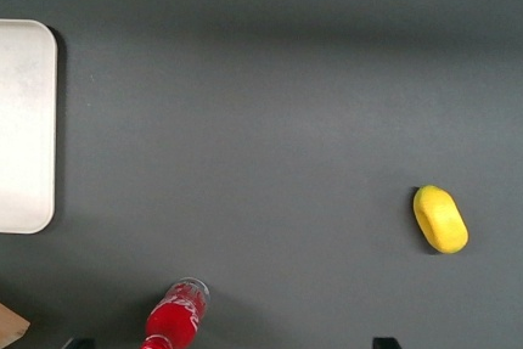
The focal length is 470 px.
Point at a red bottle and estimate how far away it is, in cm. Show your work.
Pixel: (173, 320)
Edge pixels: (150, 314), (193, 335)
Apparent size = sqrt((193 - 150)^2 + (335 - 314)^2) = 48 px
Physical size: about 5.0 cm
Depth = focal length * physical size / apparent size = 470 * 5.0 / 48 = 49.0 cm
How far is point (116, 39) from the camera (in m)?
0.588
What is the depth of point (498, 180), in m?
0.588
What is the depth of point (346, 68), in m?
0.584
